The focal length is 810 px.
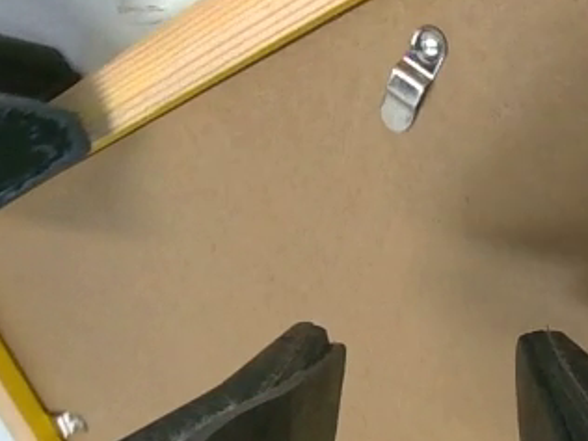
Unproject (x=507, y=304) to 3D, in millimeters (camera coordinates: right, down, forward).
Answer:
(46, 18, 169)

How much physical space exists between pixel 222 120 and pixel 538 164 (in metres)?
0.08

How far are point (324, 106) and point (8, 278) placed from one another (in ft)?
0.50

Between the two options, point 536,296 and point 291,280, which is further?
point 291,280

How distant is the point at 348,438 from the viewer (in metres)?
0.22

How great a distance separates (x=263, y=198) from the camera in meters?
0.20

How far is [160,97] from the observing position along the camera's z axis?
0.663ft

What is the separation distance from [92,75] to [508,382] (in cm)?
12.7

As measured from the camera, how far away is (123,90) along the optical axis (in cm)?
20.8

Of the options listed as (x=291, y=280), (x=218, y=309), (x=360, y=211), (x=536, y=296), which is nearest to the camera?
(x=536, y=296)

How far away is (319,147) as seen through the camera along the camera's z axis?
0.18 meters

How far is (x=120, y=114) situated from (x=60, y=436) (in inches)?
5.70

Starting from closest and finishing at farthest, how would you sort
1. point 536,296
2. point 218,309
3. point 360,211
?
point 536,296 < point 360,211 < point 218,309

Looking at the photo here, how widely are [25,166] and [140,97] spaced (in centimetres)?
3.1

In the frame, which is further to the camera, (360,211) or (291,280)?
(291,280)

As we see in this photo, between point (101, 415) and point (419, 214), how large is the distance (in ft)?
0.52

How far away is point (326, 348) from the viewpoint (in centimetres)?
13.2

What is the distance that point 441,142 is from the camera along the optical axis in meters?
0.16

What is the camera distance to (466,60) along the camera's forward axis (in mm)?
154

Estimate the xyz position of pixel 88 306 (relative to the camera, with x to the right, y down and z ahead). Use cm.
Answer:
(-6.2, 2.7, 26.4)

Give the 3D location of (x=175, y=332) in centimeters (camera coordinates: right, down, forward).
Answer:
(-3.3, 3.3, 24.3)

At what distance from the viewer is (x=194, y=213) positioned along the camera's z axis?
0.22 m

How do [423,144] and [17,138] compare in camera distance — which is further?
[17,138]
